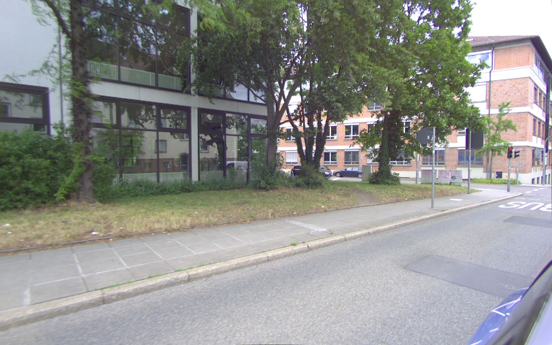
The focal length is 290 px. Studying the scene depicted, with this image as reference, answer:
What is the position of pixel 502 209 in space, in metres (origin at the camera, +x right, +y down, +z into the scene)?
(9.10, 1.53, 11.26)

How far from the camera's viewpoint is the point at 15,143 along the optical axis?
643 cm

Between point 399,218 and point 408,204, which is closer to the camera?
point 399,218

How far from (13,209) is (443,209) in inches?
483

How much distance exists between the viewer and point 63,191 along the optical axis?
6.27 metres

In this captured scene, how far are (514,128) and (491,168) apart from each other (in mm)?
4819

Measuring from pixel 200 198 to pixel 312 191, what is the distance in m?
4.81

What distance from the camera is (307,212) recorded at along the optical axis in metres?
8.48

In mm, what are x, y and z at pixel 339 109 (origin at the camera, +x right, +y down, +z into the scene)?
(2490, -2100, 10501)

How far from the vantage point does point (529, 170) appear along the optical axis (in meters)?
31.8

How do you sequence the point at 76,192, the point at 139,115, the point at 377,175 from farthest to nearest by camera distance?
the point at 377,175, the point at 139,115, the point at 76,192

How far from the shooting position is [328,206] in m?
9.30

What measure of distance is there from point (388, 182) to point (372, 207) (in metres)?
9.19

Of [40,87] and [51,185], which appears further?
[40,87]

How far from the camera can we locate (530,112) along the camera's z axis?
3162cm

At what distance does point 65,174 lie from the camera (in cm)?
701

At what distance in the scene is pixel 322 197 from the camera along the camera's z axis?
10.5m

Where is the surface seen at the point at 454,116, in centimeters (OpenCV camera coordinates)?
(966, -268, 1516)

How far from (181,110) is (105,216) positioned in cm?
761

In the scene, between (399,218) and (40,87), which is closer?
(399,218)

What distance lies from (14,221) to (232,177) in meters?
9.09

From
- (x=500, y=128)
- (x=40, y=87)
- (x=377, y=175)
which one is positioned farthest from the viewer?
(x=500, y=128)

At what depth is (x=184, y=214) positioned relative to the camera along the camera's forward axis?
6820 mm
